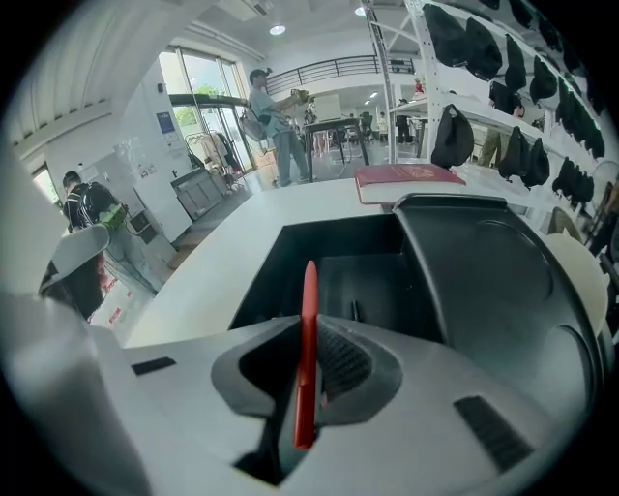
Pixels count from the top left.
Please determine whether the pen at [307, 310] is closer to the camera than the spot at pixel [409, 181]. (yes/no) Yes.
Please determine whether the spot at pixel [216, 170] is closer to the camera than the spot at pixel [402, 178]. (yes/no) No.
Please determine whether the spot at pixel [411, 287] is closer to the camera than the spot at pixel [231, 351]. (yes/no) No.
